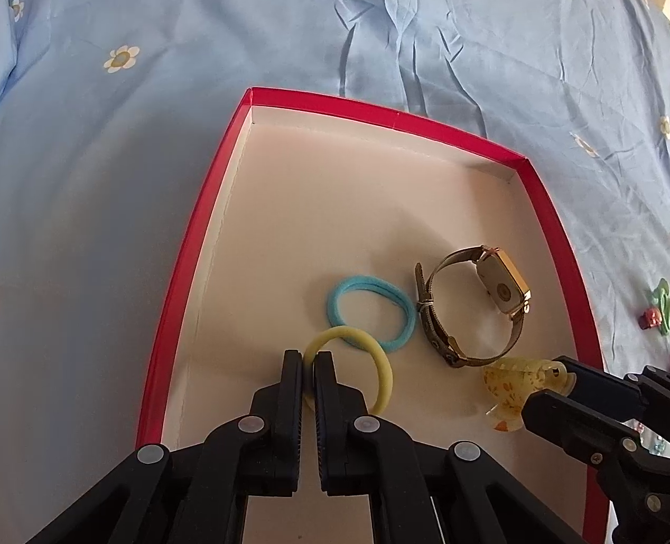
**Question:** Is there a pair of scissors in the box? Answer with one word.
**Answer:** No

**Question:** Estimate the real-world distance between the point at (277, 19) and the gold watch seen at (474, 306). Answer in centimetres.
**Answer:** 34.3 cm.

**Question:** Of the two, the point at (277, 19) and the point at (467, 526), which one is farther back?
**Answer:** The point at (277, 19).

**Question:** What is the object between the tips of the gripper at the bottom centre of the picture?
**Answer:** It is a yellow ring that looks like a hair tie.

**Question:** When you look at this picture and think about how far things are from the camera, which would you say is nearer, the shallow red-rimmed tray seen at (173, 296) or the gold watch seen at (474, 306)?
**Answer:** The shallow red-rimmed tray.

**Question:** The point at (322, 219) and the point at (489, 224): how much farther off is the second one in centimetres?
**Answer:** 2.9 cm.

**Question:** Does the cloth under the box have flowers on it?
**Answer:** Yes, the cloth has small flowers on it.

